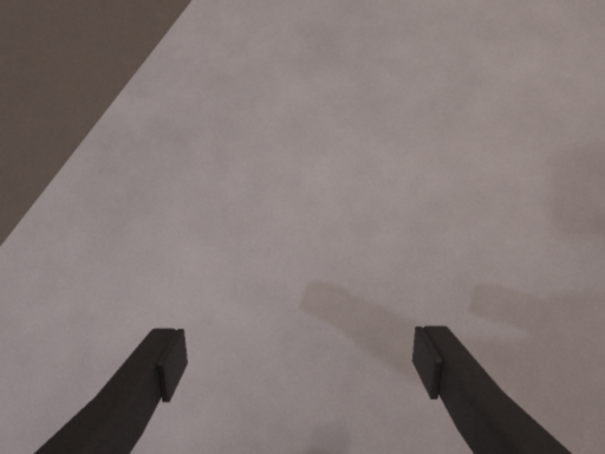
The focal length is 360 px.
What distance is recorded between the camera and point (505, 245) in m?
0.183

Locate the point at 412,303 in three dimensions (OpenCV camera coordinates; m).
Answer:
(0.056, 0.038, 0.179)

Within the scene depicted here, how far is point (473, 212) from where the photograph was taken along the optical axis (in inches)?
7.46

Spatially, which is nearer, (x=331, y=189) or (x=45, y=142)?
(x=331, y=189)

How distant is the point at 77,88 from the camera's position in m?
0.562

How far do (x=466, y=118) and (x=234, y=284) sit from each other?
0.162m

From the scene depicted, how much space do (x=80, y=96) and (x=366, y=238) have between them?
58.9 cm

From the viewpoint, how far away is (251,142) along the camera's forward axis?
214mm

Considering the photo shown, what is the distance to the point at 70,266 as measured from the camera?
20.2cm

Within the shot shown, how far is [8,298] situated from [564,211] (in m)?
0.306

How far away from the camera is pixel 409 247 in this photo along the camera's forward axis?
187 mm

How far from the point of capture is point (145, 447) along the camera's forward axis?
0.562 feet

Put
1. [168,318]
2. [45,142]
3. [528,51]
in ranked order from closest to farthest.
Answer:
[168,318] → [528,51] → [45,142]

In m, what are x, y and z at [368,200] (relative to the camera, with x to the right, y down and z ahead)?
(0.036, -0.015, 0.197)

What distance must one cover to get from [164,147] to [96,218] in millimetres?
58

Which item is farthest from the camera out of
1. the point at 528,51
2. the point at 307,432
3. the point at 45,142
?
the point at 45,142

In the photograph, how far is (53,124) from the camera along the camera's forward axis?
0.555 meters

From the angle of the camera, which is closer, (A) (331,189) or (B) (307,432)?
(B) (307,432)

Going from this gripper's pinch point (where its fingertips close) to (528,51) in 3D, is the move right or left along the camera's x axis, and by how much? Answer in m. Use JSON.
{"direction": "right", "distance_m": 0.137}

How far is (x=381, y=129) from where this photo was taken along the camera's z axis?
209 mm

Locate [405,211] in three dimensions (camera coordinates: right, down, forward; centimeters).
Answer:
(5.6, -0.9, 19.3)

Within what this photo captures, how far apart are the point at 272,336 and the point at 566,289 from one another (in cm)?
14.7

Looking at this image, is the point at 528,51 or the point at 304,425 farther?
the point at 528,51

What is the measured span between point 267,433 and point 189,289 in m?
0.081

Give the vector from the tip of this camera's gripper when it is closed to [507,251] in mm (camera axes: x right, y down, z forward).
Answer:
(106, -26, 67)

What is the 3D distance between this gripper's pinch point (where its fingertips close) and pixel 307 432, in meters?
0.078

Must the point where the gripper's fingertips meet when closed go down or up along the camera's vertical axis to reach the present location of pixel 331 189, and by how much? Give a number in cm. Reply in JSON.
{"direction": "up", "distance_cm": 5.9}
